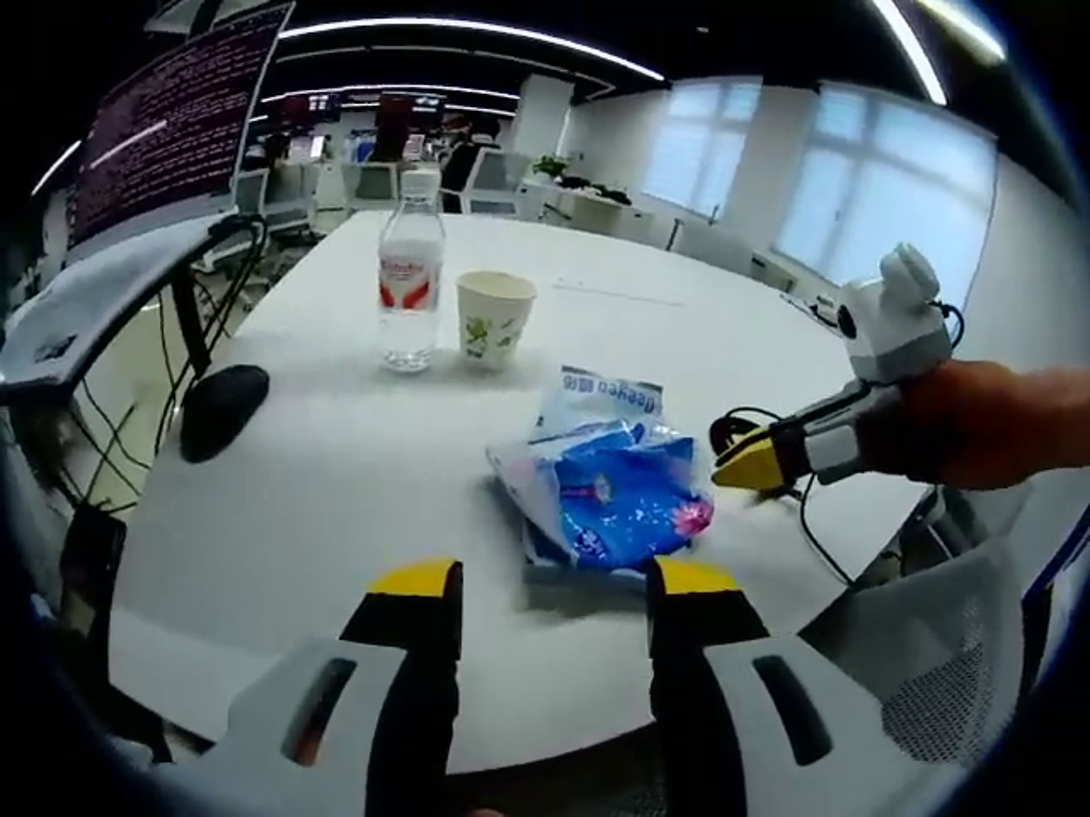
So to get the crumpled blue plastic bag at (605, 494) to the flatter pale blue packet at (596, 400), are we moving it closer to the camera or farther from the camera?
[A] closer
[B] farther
[B] farther

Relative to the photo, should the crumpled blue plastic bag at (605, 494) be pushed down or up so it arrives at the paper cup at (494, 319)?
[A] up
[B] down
[A] up

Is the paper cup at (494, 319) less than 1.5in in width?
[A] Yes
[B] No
[B] No

